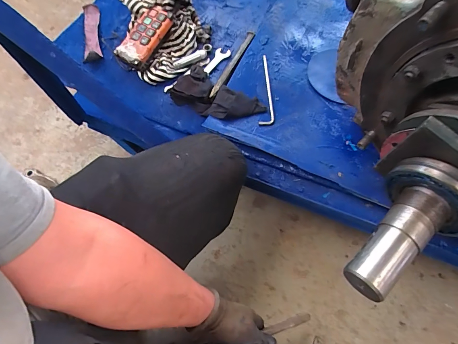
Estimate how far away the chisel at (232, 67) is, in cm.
72.7
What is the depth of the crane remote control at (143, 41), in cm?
73.2
